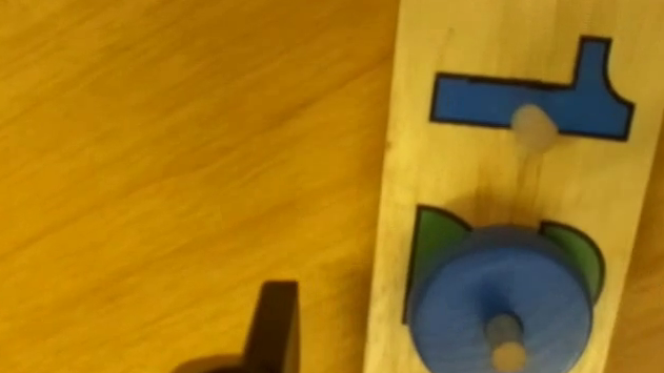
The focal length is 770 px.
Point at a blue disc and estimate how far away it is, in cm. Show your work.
Location: (505, 273)
Opposite edges: (429, 368), (575, 263)
Size in the image = sqrt((575 - 429)^2 + (368 - 263)^2) = 180 px
Physical size ≈ 3.8 cm
Distance from the camera = focal length * physical size / size in the image = 770 * 3.8 / 180 = 16.3 cm
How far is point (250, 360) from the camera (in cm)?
12.5
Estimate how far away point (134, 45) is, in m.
0.16
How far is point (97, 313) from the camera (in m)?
0.19
